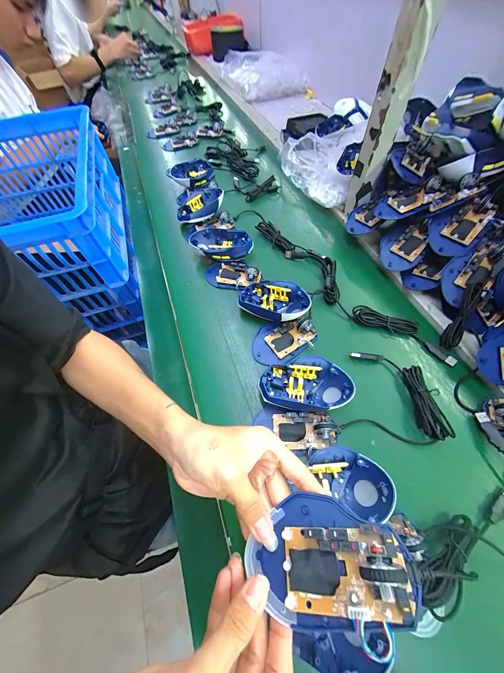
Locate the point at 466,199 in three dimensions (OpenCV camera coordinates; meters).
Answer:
(0.340, -0.216, 0.388)

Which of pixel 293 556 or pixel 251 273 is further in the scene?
pixel 251 273

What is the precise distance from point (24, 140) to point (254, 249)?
62.2cm

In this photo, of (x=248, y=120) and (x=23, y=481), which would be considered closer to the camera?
(x=23, y=481)

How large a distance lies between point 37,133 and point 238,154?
487mm

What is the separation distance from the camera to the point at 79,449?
1.039 feet

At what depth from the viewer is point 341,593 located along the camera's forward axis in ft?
0.528

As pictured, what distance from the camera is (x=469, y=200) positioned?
0.387m

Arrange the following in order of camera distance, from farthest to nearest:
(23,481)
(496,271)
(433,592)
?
1. (496,271)
2. (23,481)
3. (433,592)

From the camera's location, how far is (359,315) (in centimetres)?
40.6

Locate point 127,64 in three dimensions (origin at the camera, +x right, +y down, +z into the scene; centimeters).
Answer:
(-56.8, -124.2, 111.9)

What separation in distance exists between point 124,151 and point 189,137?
0.202 meters

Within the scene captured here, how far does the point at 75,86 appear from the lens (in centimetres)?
113.3

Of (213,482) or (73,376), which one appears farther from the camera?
(73,376)

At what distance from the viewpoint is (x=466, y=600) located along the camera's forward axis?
25.9 centimetres

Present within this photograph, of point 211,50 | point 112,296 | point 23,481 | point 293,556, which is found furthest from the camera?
point 211,50

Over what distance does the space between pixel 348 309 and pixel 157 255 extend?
39.0cm

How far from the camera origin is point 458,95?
0.429 meters

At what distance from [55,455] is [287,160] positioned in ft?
2.472

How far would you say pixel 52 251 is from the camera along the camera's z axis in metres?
0.404

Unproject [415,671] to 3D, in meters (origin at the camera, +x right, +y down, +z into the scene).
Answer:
(0.155, 0.317, 0.232)

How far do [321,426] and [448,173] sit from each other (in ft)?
1.535

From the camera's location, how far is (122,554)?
0.323 meters
